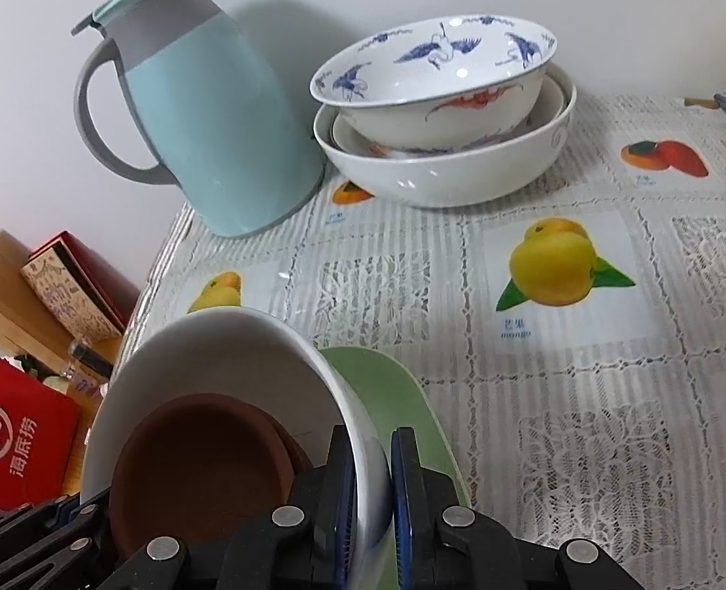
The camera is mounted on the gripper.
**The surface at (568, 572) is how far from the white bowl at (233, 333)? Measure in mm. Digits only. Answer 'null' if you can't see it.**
120

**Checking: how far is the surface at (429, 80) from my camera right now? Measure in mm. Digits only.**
319

